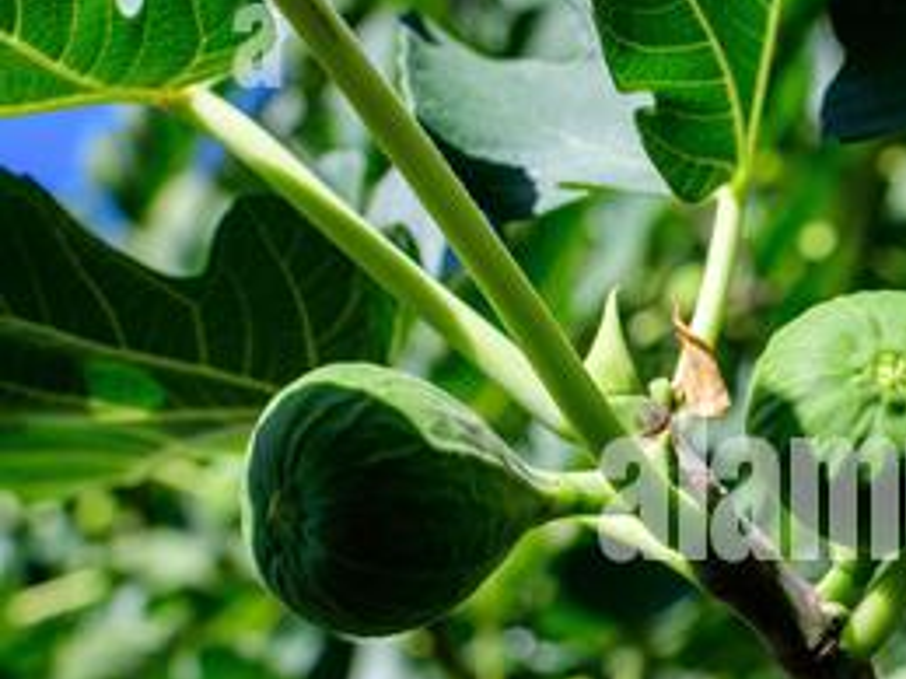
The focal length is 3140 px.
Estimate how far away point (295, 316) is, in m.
0.589
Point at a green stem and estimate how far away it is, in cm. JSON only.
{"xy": [369, 250], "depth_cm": 47.6}
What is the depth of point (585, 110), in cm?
58.5
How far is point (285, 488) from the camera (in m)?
0.447
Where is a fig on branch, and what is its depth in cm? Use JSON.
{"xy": [383, 498], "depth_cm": 43.9}
